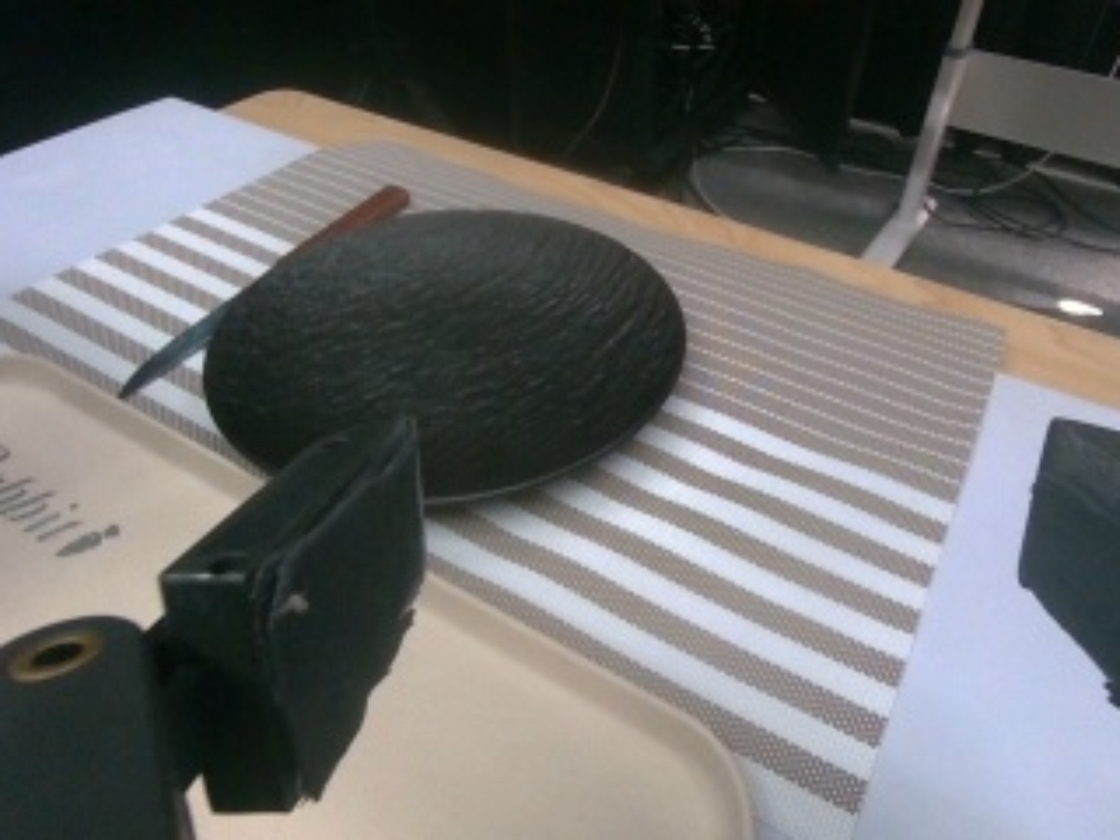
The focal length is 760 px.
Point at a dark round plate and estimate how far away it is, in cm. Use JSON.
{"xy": [484, 323], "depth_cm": 36.9}
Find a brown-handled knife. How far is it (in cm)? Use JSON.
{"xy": [386, 201], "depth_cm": 45.1}
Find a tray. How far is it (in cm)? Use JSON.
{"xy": [516, 743], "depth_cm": 22.9}
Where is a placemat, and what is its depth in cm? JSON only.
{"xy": [722, 561], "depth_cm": 28.4}
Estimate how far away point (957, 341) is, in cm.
39.6
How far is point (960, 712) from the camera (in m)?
0.245
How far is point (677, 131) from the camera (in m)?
1.814
